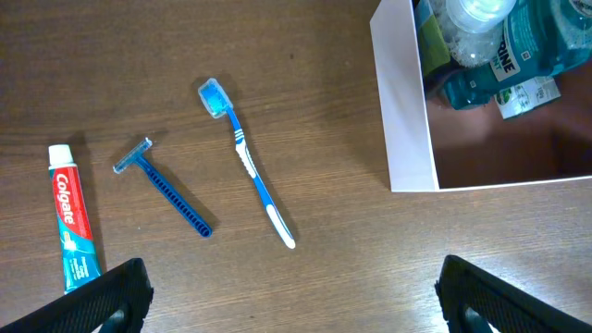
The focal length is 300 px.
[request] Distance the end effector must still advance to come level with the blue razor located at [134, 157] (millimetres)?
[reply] ~197 mm
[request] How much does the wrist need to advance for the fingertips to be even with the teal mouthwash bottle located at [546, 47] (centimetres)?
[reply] ~15.4 cm
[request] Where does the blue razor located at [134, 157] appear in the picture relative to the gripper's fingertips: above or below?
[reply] Above
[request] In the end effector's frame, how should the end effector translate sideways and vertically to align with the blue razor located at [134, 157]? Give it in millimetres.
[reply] Left by 160 mm; down by 49 mm
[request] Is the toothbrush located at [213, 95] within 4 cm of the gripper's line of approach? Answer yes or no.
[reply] No
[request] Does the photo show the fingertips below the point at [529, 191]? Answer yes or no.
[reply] Yes
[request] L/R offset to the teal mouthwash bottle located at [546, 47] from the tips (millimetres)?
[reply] Right by 175 mm
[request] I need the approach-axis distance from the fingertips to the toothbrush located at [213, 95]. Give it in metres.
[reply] ~0.232 m
